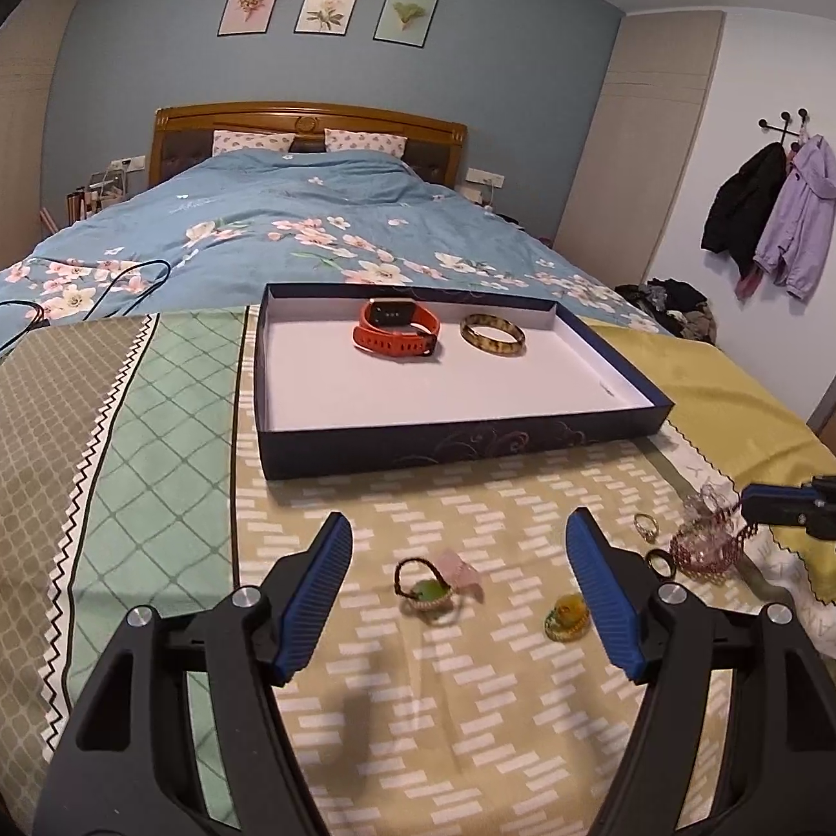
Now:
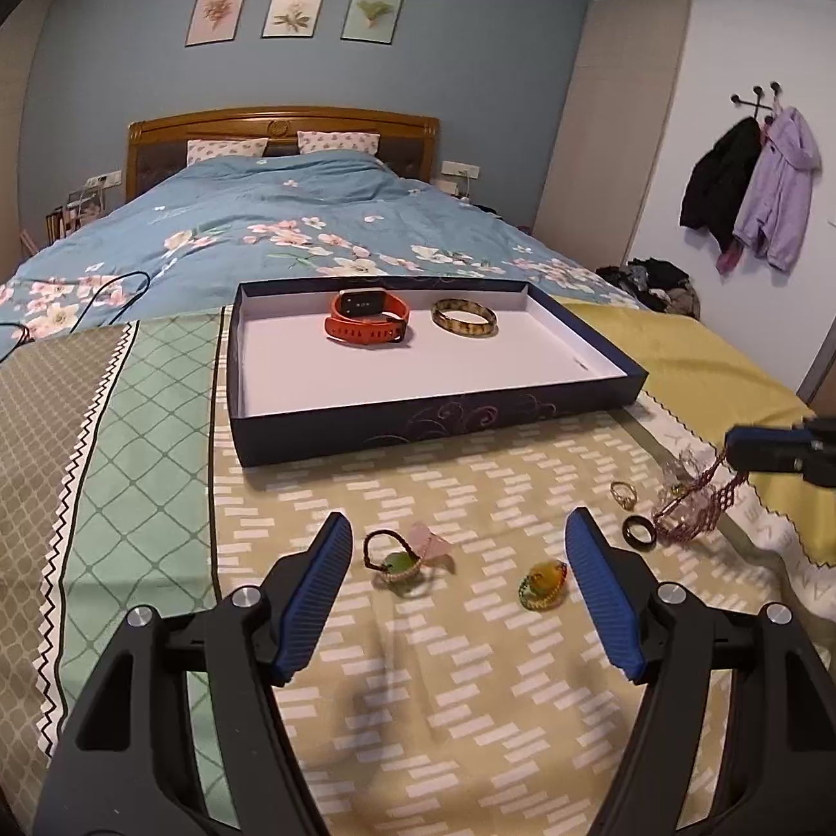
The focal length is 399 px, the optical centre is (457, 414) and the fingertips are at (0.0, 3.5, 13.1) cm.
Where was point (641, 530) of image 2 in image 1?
[661, 563]
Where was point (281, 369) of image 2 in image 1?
[308, 378]
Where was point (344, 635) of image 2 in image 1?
[371, 662]
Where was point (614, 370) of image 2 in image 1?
[642, 400]
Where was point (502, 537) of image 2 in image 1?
[529, 566]
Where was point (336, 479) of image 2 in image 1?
[364, 499]
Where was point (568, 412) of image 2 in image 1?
[595, 440]
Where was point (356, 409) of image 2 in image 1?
[388, 429]
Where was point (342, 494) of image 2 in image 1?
[370, 515]
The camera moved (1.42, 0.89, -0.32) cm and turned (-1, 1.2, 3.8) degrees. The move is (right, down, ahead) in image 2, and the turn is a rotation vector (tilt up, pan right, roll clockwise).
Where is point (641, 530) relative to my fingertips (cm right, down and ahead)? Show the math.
Same point in image 1: (661, 563)
Lens distortion: too large to triangulate
Estimated depth ≈ 20.5 cm
Right of the camera ≈ 10.5 cm
Down from the camera ≈ 6.7 cm
From the fingertips = (right, down, depth) - fingertips = (10.5, 6.7, 20.5) - (0.0, 3.5, 13.1) = (10.5, 3.2, 7.4) cm
Is that point where the fingertips would close? no
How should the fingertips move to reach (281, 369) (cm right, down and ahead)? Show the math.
Same point in image 1: (308, 378)
Lens distortion: too large to triangulate
Estimated depth ≈ 25.6 cm
Right of the camera ≈ -12.3 cm
Down from the camera ≈ -3.1 cm
From the fingertips = (right, down, depth) - fingertips = (-12.3, -3.1, 25.6) - (0.0, 3.5, 13.1) = (-12.3, -6.6, 12.5) cm
Is that point where the fingertips would close? no
